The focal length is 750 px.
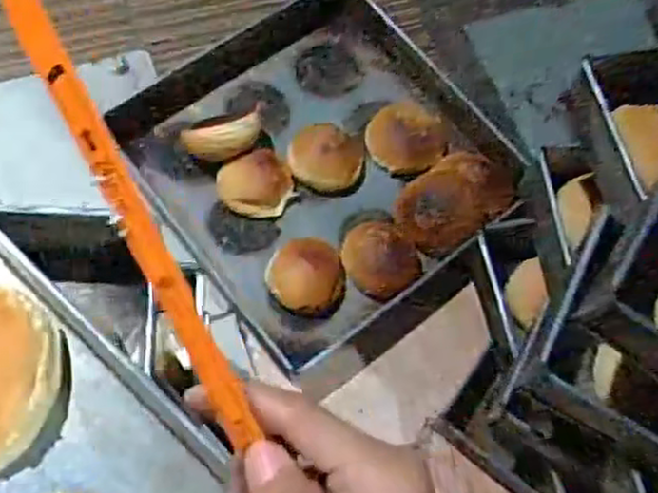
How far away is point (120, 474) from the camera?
423 millimetres

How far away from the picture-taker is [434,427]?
88.7cm

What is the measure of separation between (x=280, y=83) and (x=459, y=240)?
1.127ft

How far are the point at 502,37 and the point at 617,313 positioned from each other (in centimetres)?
63.7

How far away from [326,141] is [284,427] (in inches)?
28.95

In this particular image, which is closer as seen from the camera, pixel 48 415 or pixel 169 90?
pixel 48 415

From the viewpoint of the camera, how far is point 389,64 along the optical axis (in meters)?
1.054

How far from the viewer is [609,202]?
0.636 metres

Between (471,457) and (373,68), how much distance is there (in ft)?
1.737

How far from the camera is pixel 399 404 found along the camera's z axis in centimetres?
92.0

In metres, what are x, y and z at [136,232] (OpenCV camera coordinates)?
(-0.068, -0.005, 0.258)

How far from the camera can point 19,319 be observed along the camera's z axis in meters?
0.405

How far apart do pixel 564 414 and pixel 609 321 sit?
0.423 feet

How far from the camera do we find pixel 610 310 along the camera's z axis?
636mm

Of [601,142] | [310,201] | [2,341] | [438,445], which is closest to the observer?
[2,341]

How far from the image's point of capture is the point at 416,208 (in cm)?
95.2

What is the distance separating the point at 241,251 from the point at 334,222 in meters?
0.125

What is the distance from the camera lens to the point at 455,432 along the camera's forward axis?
868 mm

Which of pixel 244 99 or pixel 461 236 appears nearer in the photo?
pixel 461 236

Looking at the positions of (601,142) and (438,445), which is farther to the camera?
(438,445)

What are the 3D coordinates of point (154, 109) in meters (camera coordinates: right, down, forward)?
(-0.227, -0.179, 0.954)

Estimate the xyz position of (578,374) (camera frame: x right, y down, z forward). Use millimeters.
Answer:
(218, 112, 688)

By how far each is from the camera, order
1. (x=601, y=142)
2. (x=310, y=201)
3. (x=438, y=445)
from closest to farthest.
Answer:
(x=601, y=142) < (x=438, y=445) < (x=310, y=201)
